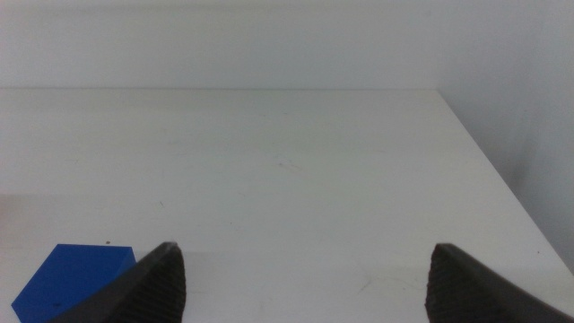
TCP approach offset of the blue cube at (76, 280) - 0.099 m
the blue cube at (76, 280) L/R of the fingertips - Left
